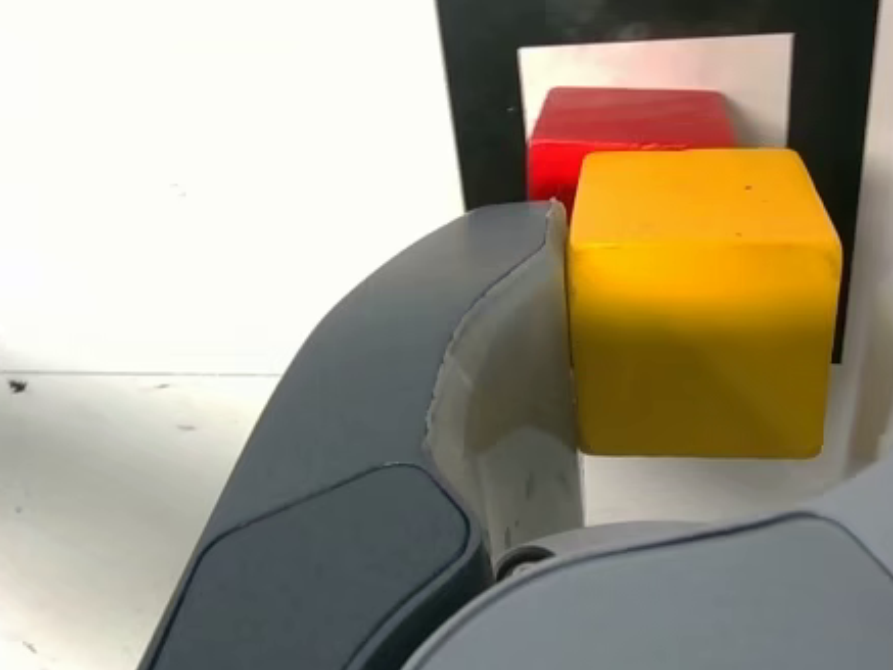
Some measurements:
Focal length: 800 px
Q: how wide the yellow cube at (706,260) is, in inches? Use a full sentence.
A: The real-world width of the yellow cube at (706,260) is close to 1.5 inches.
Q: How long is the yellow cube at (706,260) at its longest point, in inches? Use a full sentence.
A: Measured along its longest side, the yellow cube at (706,260) is about 2.1 inches.
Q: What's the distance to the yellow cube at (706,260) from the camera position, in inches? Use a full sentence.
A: The range from the camera to the yellow cube at (706,260) is 4.4 inches.
